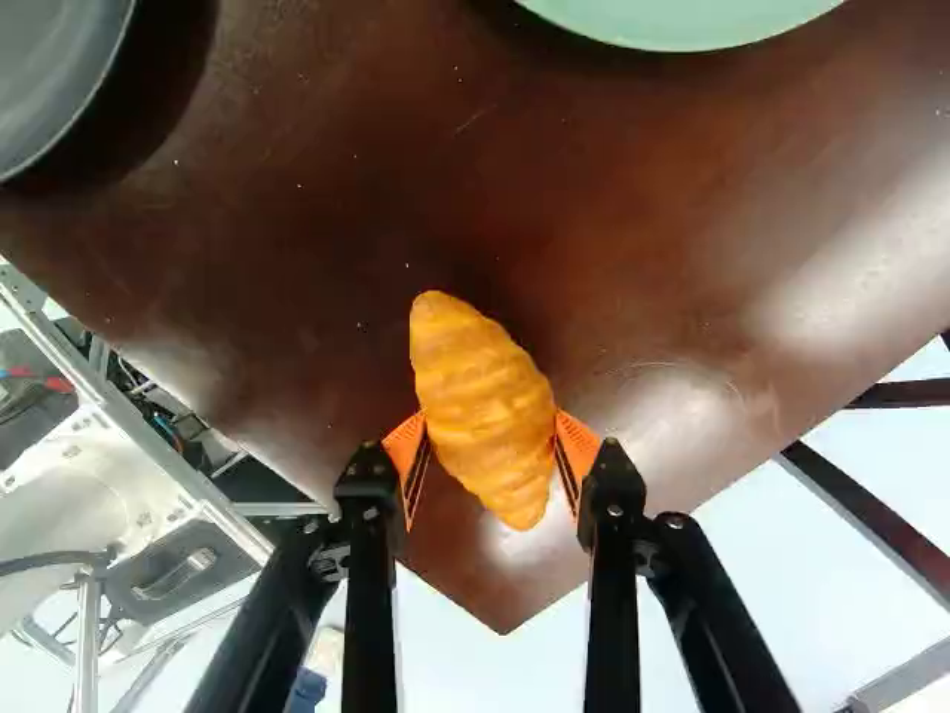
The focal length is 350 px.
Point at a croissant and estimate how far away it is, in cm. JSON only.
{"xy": [486, 400], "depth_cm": 16.1}
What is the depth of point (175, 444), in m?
0.53
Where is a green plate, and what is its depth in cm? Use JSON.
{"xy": [661, 25], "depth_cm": 13.8}
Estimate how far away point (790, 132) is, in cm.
16.4
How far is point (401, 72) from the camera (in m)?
0.16
